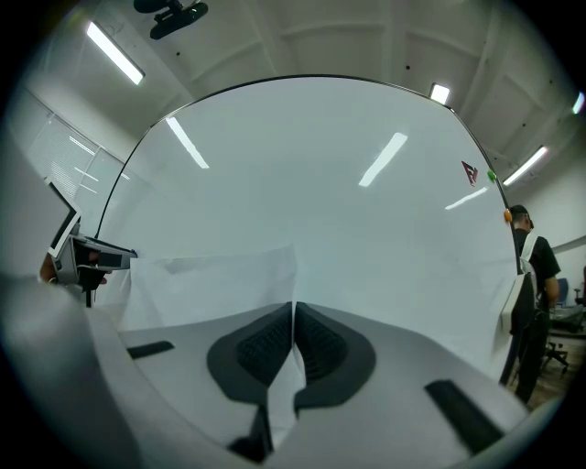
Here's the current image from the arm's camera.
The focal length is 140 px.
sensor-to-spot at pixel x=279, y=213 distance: 15 centimetres.
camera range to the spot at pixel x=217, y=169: 18 centimetres.
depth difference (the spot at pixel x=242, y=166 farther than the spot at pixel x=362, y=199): 3 centimetres.
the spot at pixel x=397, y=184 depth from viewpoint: 15 centimetres.
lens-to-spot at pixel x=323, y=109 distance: 20 centimetres.
